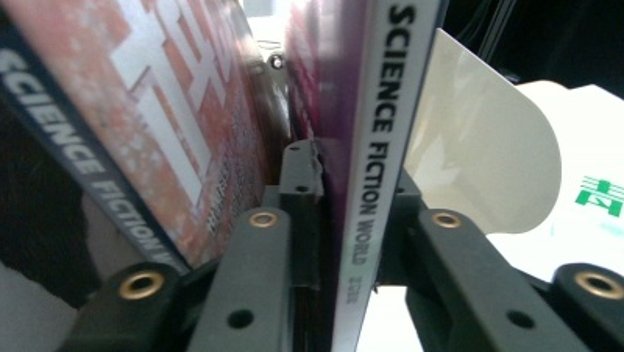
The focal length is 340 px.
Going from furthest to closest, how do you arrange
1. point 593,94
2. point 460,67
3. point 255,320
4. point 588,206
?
point 593,94
point 588,206
point 460,67
point 255,320

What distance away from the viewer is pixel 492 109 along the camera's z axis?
18.8cm

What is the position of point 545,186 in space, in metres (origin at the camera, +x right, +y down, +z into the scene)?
(0.111, 0.005, 0.160)

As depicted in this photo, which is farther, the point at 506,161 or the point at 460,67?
the point at 460,67

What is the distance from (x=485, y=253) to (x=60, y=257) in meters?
0.119

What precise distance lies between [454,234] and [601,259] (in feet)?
0.998

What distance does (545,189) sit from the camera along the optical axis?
6.31 inches

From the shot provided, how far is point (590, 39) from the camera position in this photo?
1218 millimetres

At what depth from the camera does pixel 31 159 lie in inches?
3.89

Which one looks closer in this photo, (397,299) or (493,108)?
(493,108)

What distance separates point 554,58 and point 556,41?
0.066m

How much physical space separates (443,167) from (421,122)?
44 mm

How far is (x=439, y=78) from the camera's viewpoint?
9.28 inches

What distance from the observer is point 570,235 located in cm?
29.9

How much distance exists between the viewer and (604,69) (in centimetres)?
119.4

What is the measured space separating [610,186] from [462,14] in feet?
5.074

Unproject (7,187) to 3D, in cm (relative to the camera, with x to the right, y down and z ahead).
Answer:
(-8.1, 0.3, 8.9)

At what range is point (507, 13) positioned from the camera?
1.393m

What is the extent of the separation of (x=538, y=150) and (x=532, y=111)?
19mm

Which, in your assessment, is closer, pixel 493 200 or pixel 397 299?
pixel 493 200

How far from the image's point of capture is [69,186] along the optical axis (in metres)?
0.114

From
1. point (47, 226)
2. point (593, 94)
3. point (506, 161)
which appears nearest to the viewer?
point (47, 226)

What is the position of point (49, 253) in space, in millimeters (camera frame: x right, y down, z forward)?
(-78, 23, 100)
